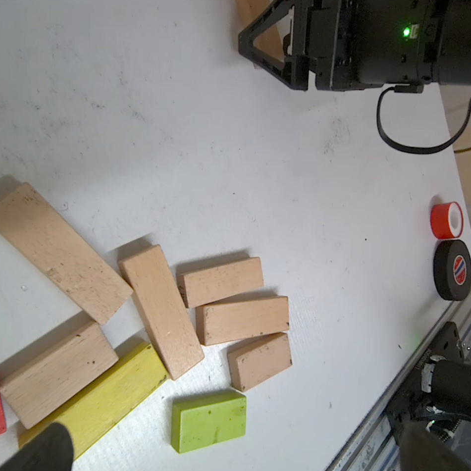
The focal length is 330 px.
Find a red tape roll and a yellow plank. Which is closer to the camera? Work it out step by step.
Red tape roll: at (447, 212), depth ≈ 47.7 cm
Yellow plank: at (94, 410), depth ≈ 20.8 cm
Comparison: 20.8 < 47.7
Closer: yellow plank
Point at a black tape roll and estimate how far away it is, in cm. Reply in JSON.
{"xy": [451, 259], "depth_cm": 48.3}
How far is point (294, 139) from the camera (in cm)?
33.5
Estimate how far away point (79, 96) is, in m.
0.22
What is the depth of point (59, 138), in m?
0.21
